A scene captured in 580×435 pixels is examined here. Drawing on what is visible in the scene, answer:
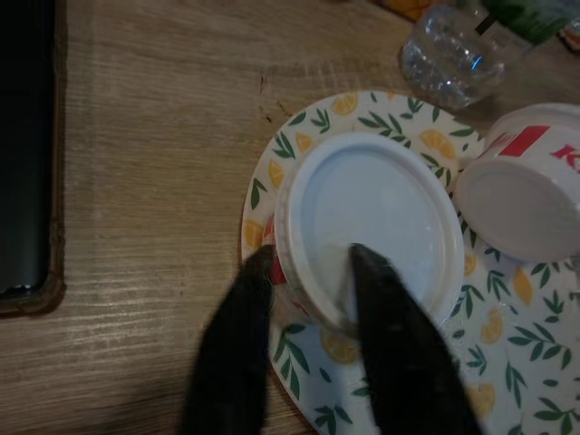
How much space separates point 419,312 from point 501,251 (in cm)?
11.5

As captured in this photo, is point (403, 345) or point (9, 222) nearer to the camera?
point (403, 345)

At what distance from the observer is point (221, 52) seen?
17.7 centimetres

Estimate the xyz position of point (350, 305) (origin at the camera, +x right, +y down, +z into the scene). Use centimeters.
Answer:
(1.7, 2.5, 10.4)

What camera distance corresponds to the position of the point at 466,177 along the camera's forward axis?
16.5 cm

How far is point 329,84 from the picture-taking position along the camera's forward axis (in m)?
0.193

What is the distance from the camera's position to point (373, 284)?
91 mm

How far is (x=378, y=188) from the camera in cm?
12.2

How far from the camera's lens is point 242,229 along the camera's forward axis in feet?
0.470

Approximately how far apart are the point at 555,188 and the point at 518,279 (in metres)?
0.062

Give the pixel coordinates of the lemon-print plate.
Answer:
[491, 353]

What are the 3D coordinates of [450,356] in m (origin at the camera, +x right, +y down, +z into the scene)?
(0.031, 0.027, 0.072)

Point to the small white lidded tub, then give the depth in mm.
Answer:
(367, 222), 117 mm

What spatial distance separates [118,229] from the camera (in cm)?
13.2

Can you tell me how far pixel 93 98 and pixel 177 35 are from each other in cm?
5.2

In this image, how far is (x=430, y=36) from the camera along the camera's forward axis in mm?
201

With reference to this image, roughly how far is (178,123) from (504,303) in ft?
0.550

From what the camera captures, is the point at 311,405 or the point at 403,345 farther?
the point at 311,405

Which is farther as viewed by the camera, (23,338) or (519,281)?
(519,281)
